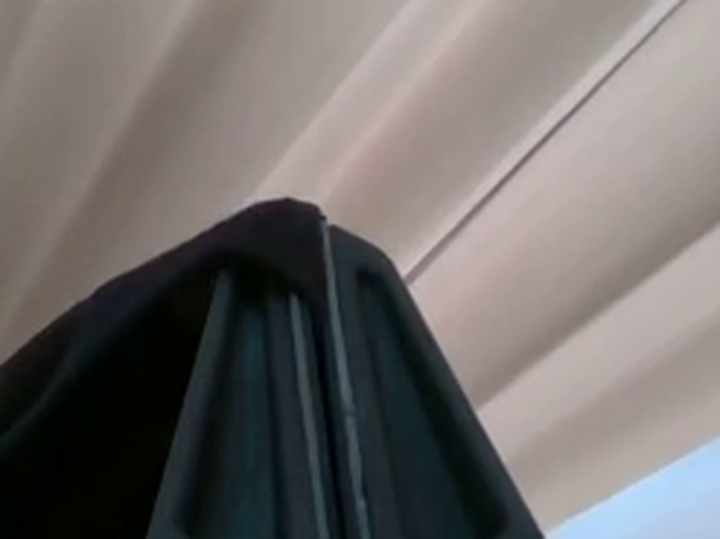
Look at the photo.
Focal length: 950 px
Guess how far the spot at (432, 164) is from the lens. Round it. Around 0.71 meters.
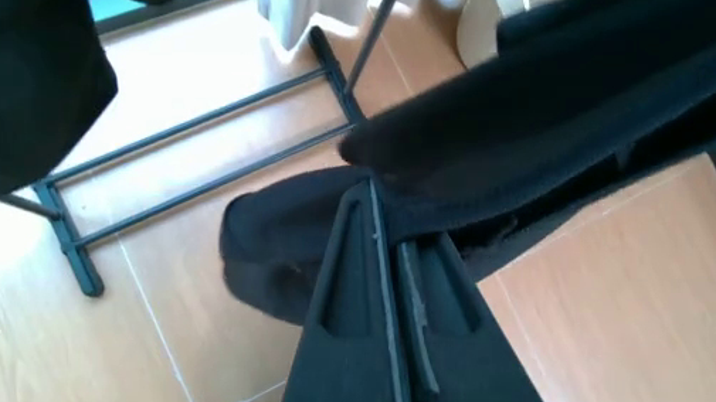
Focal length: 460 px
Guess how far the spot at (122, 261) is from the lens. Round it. Around 1.05 meters.
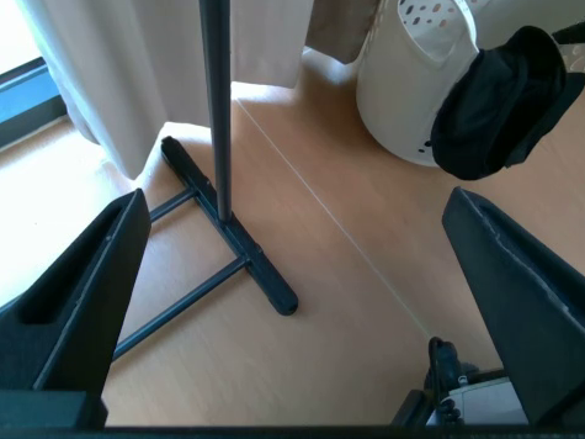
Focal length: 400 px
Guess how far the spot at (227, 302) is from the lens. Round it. Around 0.70 meters.
